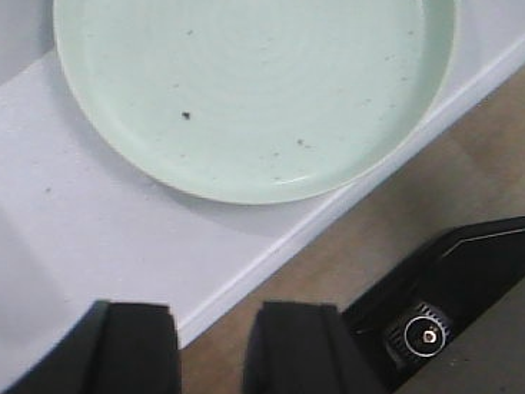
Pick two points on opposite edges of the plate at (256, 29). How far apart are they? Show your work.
True size ~ 18.1 cm
Opposite edges: (57, 41), (452, 41)
Apparent size = 452 - 57 = 395 px
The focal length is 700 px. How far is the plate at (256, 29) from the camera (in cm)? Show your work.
Depth = focal length * true size / apparent size = 700 * 18.1 / 395 = 32.1 cm
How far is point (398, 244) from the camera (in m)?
1.091
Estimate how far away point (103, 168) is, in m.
0.338
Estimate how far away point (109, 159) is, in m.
0.338
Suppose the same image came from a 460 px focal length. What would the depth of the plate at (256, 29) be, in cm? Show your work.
Depth = focal length * true size / apparent size = 460 * 18.1 / 395 = 21.1 cm
